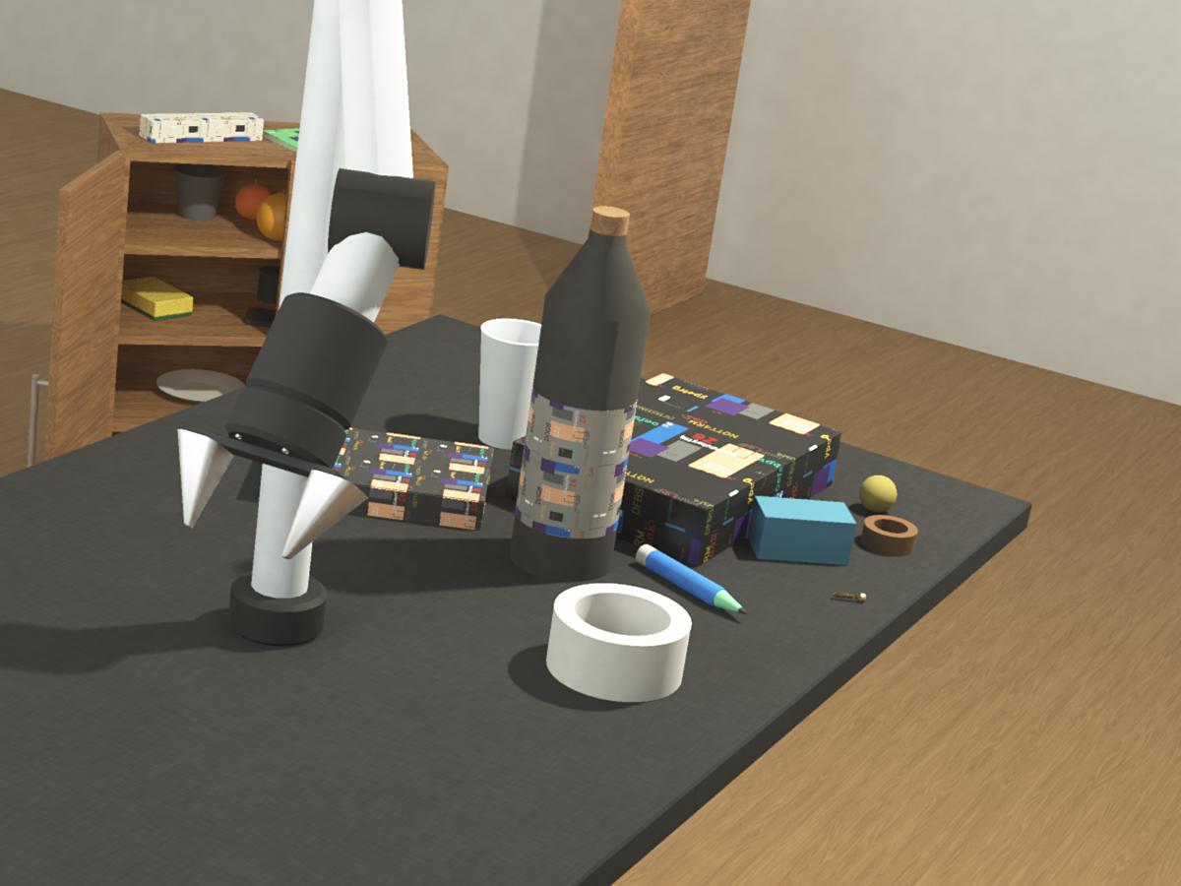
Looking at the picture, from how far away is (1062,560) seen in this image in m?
4.41

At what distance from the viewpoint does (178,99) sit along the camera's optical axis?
21.133ft

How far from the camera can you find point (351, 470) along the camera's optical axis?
6.530 ft

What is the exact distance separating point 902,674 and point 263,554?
7.499 feet

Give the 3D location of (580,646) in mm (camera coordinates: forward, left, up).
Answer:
(1706, 8, -154)

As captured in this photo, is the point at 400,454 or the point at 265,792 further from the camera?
the point at 400,454

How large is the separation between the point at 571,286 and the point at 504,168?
4.27m

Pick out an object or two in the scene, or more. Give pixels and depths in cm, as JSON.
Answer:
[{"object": "bottle", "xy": [582, 410], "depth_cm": 184.5}, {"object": "cup", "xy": [506, 379], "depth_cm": 213.1}]

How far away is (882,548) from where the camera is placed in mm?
2049

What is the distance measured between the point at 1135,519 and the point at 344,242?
353.2 cm

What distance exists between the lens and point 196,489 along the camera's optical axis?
1.38 meters

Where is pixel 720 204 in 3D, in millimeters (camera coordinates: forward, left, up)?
(5807, -335, 614)

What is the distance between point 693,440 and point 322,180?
57.5cm

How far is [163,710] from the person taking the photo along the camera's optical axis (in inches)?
63.07

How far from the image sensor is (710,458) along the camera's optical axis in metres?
2.06

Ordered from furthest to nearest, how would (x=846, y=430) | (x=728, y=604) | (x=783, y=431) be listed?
(x=846, y=430) > (x=783, y=431) > (x=728, y=604)

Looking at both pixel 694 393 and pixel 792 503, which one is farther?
pixel 694 393

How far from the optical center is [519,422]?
2.15m
